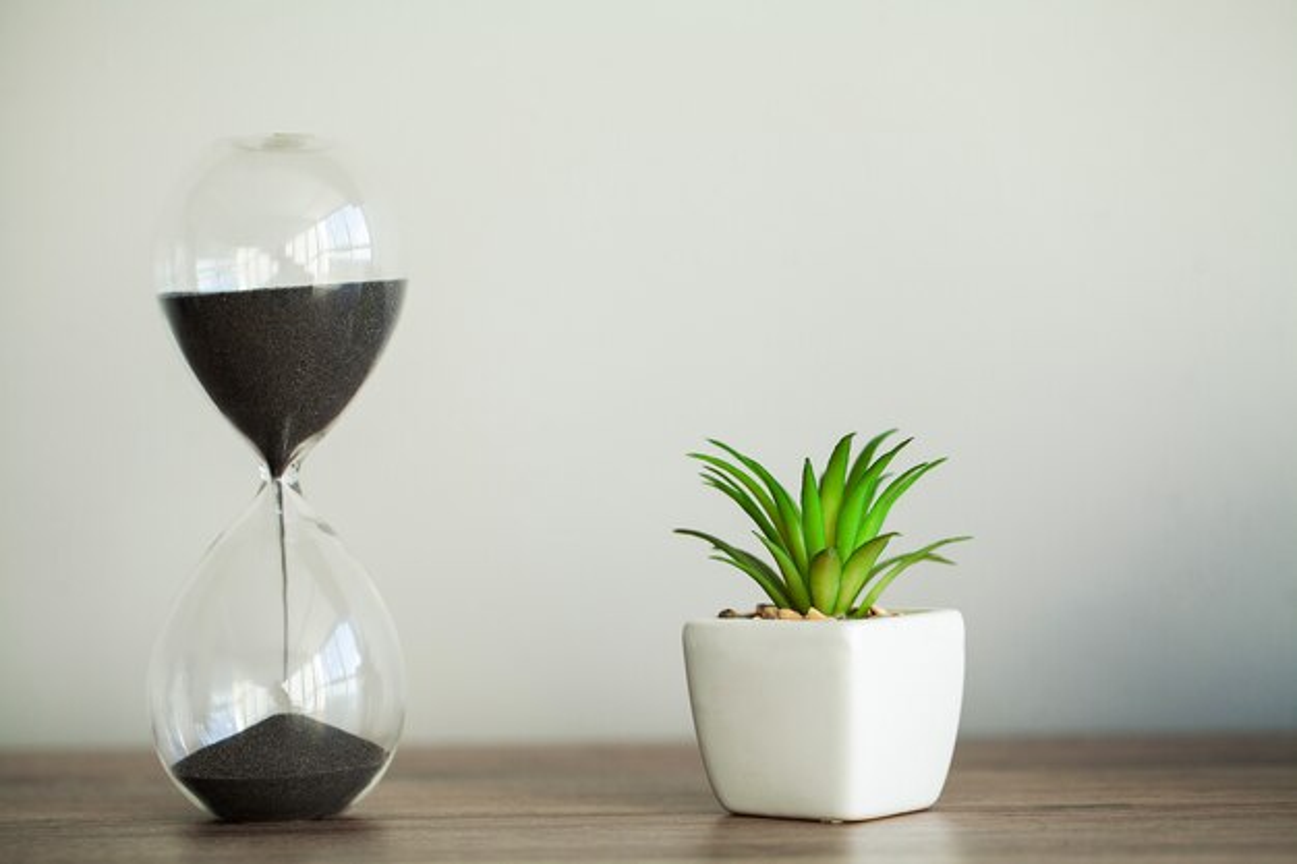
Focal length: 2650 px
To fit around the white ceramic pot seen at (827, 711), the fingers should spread 64 mm.
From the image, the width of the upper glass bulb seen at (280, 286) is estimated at 57 mm.
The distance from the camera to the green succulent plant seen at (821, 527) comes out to 652 mm.
